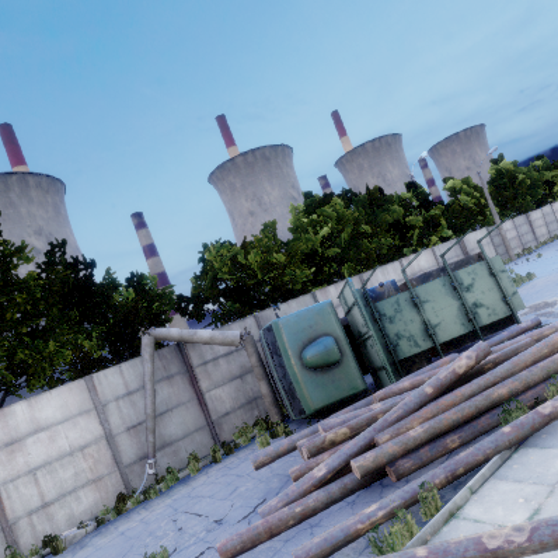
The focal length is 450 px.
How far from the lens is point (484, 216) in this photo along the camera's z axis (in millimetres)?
45740

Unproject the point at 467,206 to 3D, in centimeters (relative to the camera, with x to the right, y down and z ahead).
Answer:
(1848, -694, 4297)

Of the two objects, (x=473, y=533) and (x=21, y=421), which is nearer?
(x=473, y=533)

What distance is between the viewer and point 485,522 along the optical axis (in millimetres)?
5616

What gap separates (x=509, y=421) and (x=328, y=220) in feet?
49.5

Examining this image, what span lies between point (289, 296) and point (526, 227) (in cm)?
3592

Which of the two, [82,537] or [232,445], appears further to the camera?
[232,445]

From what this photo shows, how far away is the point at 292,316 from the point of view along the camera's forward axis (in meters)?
12.6

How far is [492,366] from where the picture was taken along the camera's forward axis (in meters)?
9.30

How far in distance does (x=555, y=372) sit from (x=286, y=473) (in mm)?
6101

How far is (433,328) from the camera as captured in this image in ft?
47.5

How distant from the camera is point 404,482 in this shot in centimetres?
750

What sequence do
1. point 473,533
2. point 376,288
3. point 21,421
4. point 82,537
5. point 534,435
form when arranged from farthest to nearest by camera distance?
point 376,288 > point 21,421 > point 82,537 > point 534,435 > point 473,533

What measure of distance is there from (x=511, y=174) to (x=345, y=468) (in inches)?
1853

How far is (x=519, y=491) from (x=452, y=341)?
29.6 ft

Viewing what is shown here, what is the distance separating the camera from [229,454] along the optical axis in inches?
530

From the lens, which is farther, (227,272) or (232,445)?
(227,272)

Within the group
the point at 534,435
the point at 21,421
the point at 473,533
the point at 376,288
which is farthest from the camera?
the point at 376,288

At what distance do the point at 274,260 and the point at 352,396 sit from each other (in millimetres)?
8805

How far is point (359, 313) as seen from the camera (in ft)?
41.2

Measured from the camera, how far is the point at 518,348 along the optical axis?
945cm

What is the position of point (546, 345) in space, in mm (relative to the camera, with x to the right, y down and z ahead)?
(5467, 1374, 8836)

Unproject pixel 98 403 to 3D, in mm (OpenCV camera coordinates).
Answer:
(-5196, 3642, 13255)
